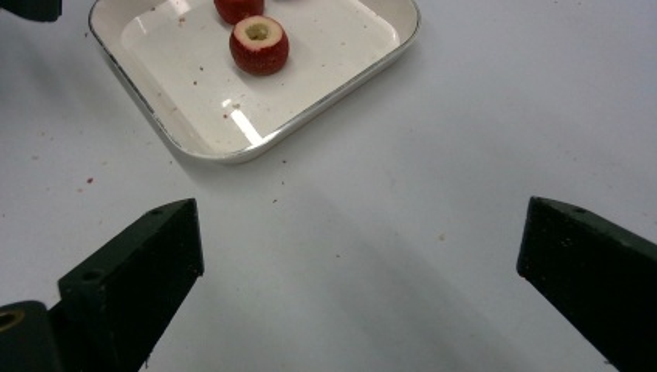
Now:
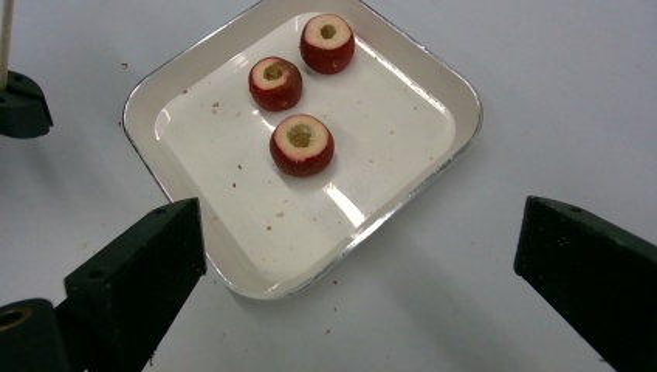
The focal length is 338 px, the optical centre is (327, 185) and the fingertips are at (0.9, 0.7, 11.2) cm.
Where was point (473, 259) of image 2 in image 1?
[410, 143]
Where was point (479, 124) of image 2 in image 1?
[417, 27]
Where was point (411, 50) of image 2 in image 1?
out of view
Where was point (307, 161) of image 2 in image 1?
[262, 52]
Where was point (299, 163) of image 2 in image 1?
[255, 53]
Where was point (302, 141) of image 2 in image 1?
[259, 39]
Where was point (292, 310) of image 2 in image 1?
[242, 184]
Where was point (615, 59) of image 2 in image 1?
out of view
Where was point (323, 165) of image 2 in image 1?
[277, 60]
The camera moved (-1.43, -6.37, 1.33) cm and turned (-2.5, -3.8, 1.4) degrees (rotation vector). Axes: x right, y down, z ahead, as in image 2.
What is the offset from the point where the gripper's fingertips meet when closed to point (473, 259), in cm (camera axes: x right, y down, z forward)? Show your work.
In image 1: (410, 143)
Lens distortion: small
With the camera's turn undone = (410, 143) rotated by (2.5, 3.8, -1.4) degrees = (434, 125)
Disparity in y = 125 - 259 = -134 px
Pixels from centre = 125 - 185 = -60 px
Depth = (focal length * move down - pixels from centre * move ahead) / disparity = (338 * (-6.37) - (-60) * 1.33) / (-134) = (-2153.06 - (-79.8)) / (-134) = -2073.26 / (-134) = 15.5 cm
Right of the camera = (x - centre x) * depth / focal length = (473 - 327) * 15.5 / 338 = 6.7 cm
Down from the camera = (y - centre y) * depth / focal length = (259 - 185) * 15.5 / 338 = 3.4 cm
Offset = (right, down, depth) - fingertips = (6.7, 3.4, 15.5) - (0.9, 0.7, 11.2) = (5.8, 2.7, 4.3) cm
Between the fingers? no
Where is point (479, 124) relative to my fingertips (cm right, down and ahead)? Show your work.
In image 1: (417, 27)
Lens distortion: small
With the camera's turn undone = (417, 27) rotated by (2.5, 3.8, -1.4) degrees = (440, 3)
Disparity in y = 3 - 124 = -121 px
Pixels from centre = 3 - 185 = -182 px
Depth = (focal length * move down - pixels from centre * move ahead) / disparity = (338 * (-6.37) - (-182) * 1.33) / (-121) = (-2153.06 - (-242.06)) / (-121) = -1911 / (-121) = 15.8 cm
Right of the camera = (x - centre x) * depth / focal length = (479 - 327) * 15.8 / 338 = 7.1 cm
Down from the camera = (y - centre y) * depth / focal length = (124 - 185) * 15.8 / 338 = -2.9 cm
Offset = (right, down, depth) - fingertips = (7.1, -2.9, 15.8) - (0.9, 0.7, 11.2) = (6.2, -3.6, 4.6) cm
Between the fingers? no
